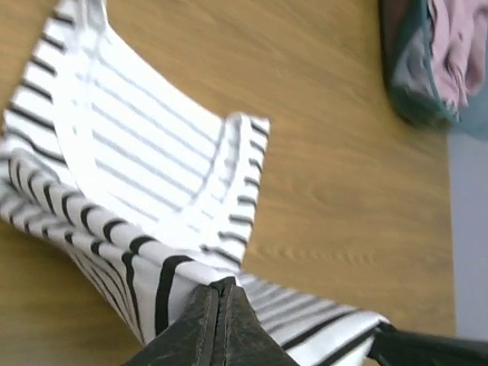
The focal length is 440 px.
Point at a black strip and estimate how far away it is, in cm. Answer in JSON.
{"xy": [172, 263], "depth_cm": 17.2}
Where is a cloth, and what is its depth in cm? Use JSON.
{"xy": [111, 168], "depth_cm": 31.3}
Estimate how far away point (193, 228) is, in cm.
35.7
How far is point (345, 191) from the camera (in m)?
0.520
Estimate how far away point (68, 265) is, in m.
0.293
